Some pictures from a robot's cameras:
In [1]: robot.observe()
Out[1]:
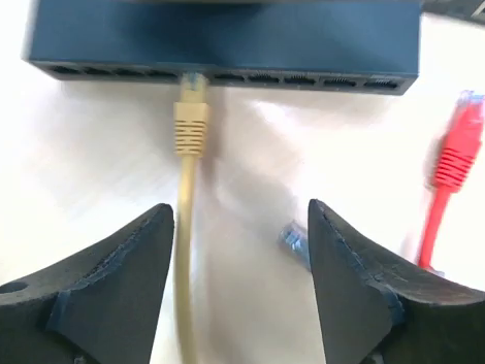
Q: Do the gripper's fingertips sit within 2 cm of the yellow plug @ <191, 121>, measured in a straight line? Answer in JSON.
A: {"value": false}
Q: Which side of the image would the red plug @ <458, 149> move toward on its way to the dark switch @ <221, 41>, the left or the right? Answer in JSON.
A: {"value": "left"}
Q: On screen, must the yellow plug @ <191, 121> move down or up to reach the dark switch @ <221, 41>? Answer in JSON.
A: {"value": "up"}
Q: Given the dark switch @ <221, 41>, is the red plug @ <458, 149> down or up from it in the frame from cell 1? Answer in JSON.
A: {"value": "down"}
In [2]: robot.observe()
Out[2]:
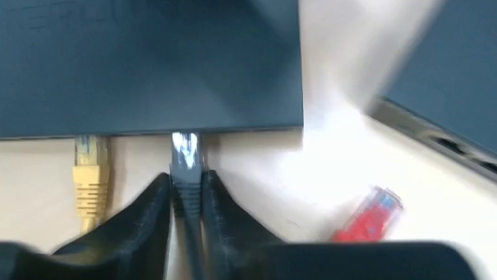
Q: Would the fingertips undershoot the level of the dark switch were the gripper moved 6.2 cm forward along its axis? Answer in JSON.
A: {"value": false}
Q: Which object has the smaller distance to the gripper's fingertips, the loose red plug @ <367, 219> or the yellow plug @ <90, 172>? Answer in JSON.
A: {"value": "yellow plug"}
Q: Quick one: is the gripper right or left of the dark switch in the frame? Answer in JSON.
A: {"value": "right"}
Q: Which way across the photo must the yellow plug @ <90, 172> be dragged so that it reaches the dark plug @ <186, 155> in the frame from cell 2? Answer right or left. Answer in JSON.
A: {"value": "right"}
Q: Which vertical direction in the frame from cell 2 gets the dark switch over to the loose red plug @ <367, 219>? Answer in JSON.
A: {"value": "down"}
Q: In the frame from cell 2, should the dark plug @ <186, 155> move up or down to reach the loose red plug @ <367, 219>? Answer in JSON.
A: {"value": "down"}
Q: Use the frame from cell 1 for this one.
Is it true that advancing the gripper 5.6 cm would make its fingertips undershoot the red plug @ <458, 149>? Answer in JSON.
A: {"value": false}
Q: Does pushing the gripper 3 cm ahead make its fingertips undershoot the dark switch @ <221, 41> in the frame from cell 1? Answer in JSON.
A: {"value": true}
